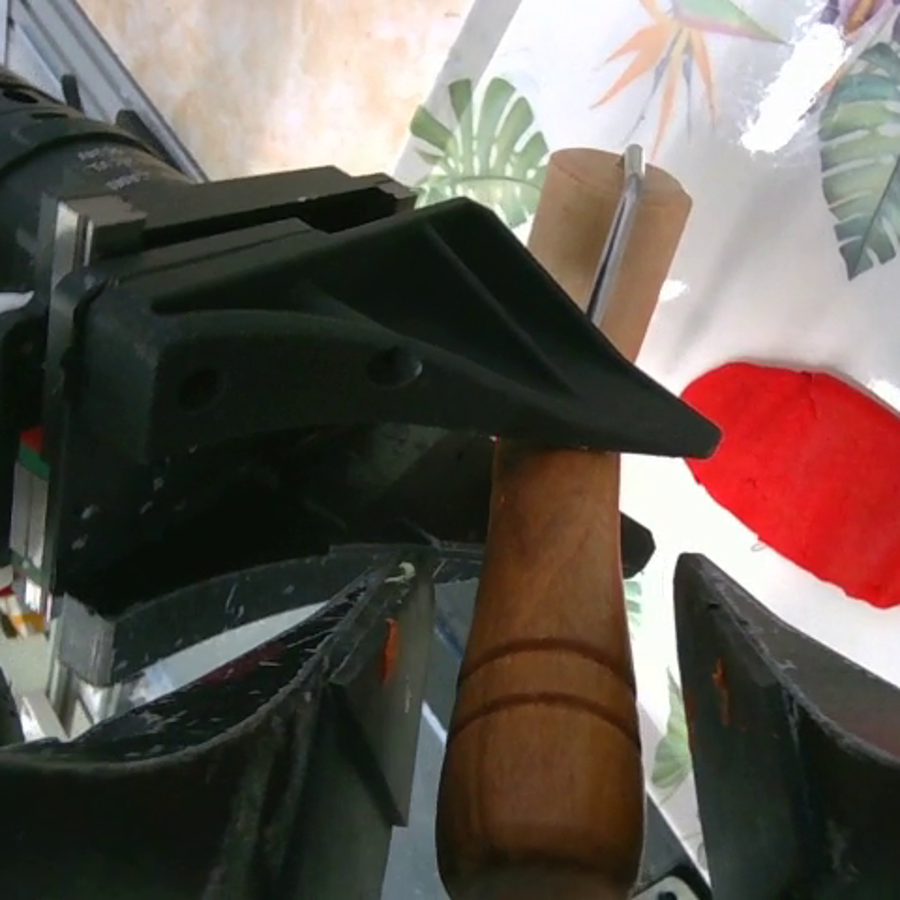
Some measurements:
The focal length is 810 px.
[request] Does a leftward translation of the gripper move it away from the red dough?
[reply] Yes
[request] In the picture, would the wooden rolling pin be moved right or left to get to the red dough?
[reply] Right
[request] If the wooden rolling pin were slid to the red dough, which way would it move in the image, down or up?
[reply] Up
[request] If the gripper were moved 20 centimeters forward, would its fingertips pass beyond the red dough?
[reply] Yes
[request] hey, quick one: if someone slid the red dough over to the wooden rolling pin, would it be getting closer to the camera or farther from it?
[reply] Closer
